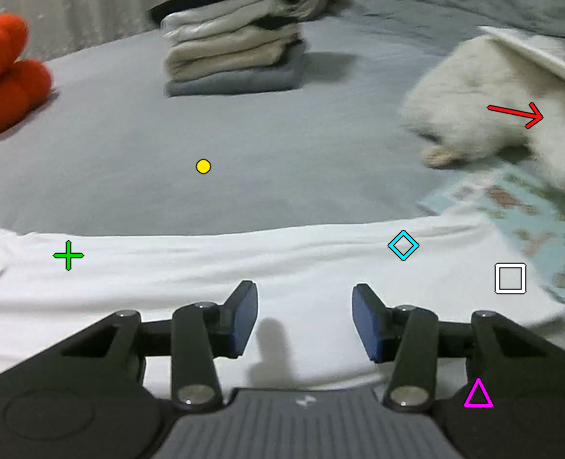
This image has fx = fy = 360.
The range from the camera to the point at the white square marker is 176 millimeters.
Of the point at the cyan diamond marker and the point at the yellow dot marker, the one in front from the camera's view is the point at the cyan diamond marker.
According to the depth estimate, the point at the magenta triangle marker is 54 millimeters from the camera.
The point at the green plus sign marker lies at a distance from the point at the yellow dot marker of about 148 millimeters.
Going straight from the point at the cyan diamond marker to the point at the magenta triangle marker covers 159 millimeters.
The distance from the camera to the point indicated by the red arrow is 203 millimeters.
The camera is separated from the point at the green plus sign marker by 234 millimeters.
